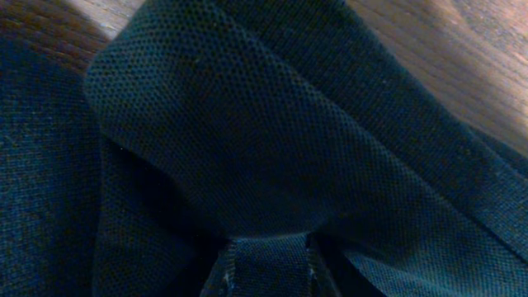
What's the range from the camera to the black fabric at (268, 168)? -> 0.082 m
How far apart sideways are the gripper tips and the black fabric at (268, 168), and in what direction? -> right by 0.002 m
